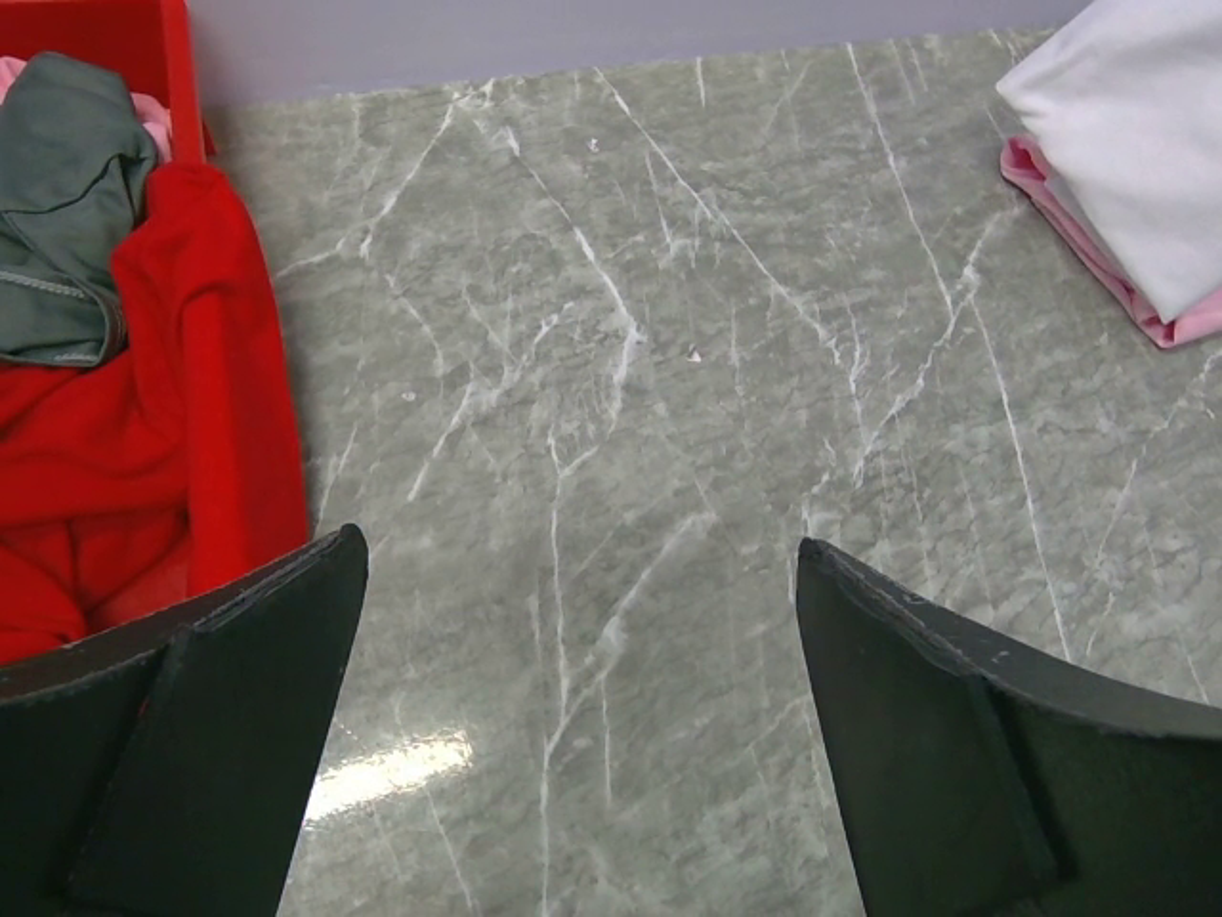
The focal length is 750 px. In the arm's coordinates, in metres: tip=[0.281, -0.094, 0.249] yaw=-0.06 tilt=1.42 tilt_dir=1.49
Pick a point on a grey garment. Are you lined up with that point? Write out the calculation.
Grey garment: at (79, 157)
Going straight down, the gripper lands at: (529, 753)
Error right in the picture ~ -0.255 m
Error up in the picture ~ 0.265 m
Picture right, in the arm's axes = (cos(yaw), sin(yaw)) = (cos(-0.06), sin(-0.06)) = (0.998, -0.060)
Picture up, in the arm's axes = (-sin(yaw), cos(yaw)) = (0.060, 0.998)
Move = error right * picture right + error up * picture up = -0.255 * (0.998, -0.060) + 0.265 * (0.060, 0.998) = (-0.239, 0.280) m
New position = tip + move = (0.281, -0.094) + (-0.239, 0.280) = (0.042, 0.186) m
Length of the move = sqrt((-0.239)**2 + 0.280**2) = 0.368 m
Lined up (within 0.02 m)? 0.368 >= 0.02, so no
